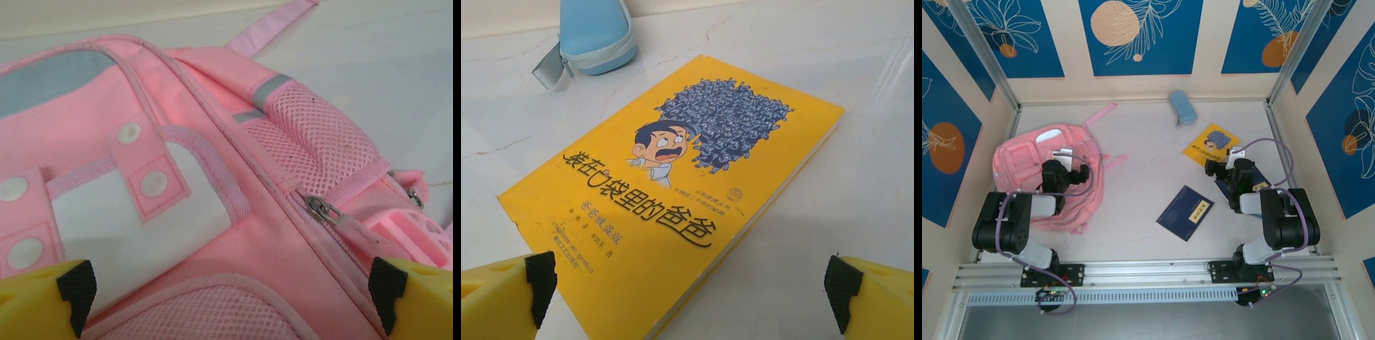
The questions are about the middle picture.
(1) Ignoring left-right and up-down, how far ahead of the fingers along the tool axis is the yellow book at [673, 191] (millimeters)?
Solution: 80 millimeters
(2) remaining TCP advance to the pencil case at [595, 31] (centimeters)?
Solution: 23.2 centimeters
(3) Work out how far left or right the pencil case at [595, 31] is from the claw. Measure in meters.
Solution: 0.092 meters to the left
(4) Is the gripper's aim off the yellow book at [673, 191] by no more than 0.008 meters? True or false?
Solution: False
